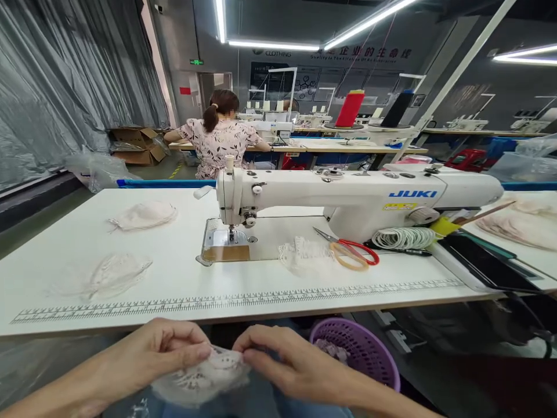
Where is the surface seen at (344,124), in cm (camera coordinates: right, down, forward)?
(18.1, -32.2, 54.9)

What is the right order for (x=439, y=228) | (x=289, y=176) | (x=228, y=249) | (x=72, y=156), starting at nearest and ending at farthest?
(x=289, y=176)
(x=228, y=249)
(x=439, y=228)
(x=72, y=156)

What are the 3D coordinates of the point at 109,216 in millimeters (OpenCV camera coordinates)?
(-444, 27, 412)

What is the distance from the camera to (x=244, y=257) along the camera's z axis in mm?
383

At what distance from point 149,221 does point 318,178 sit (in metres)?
0.427

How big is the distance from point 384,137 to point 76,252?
227.6cm

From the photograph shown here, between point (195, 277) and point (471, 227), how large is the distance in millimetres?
796

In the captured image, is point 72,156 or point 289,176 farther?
point 72,156

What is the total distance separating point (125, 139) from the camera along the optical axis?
7.282 feet

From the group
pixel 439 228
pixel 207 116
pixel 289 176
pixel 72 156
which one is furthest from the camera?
pixel 72 156

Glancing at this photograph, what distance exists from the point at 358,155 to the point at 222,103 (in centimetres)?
149.7

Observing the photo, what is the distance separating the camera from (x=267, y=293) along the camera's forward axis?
0.319m

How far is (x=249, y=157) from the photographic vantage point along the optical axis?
1.703m

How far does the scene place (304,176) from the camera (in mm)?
331

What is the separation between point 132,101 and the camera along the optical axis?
2522 mm

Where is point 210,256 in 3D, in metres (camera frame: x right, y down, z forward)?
(-0.144, 0.136, 0.369)

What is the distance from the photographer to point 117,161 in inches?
65.04

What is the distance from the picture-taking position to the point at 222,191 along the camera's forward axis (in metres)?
0.292

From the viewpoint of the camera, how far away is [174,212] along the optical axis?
18.49 inches

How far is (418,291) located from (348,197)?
269mm

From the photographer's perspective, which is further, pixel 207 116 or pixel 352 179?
pixel 207 116

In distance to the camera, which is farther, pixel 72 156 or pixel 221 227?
pixel 72 156

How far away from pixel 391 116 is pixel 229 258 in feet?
2.190
